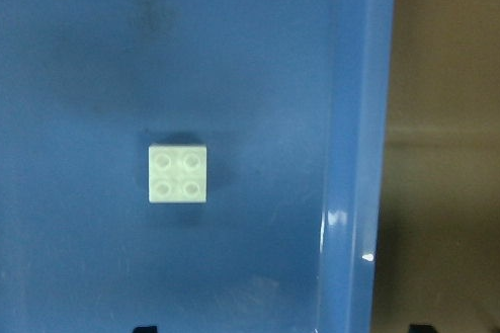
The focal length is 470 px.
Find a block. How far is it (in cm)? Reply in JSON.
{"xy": [176, 166], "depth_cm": 26.1}
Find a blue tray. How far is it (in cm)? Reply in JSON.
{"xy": [83, 46], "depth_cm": 26.5}
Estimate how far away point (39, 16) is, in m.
0.26
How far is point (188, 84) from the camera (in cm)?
27.4
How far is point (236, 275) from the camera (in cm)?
29.7
